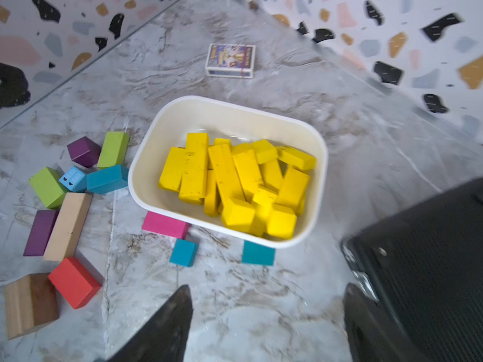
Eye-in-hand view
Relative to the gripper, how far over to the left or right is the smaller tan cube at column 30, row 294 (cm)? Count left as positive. 29.1
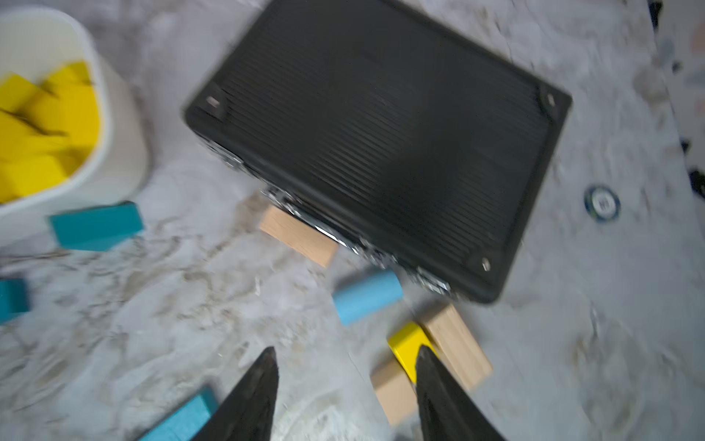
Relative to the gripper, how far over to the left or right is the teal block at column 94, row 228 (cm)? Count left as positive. 22.3
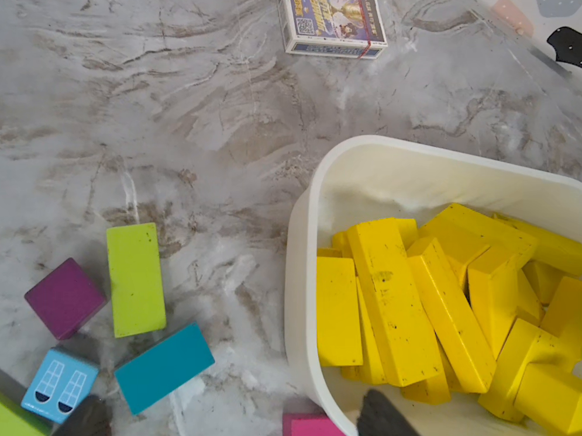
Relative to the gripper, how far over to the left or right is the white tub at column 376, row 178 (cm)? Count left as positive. -9.9
